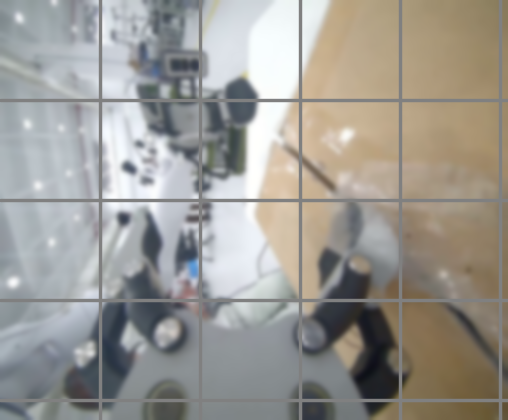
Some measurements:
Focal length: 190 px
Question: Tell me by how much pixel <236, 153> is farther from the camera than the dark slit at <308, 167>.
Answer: 1765 millimetres

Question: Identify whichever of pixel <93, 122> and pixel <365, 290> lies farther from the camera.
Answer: pixel <93, 122>

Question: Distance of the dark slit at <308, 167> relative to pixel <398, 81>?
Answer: 78 millimetres

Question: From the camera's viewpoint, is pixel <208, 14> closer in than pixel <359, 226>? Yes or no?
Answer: no

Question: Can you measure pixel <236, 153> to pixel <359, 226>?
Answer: 1912 millimetres

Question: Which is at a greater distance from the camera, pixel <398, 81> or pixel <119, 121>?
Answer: pixel <119, 121>

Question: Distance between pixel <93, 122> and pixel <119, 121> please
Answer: 791 millimetres

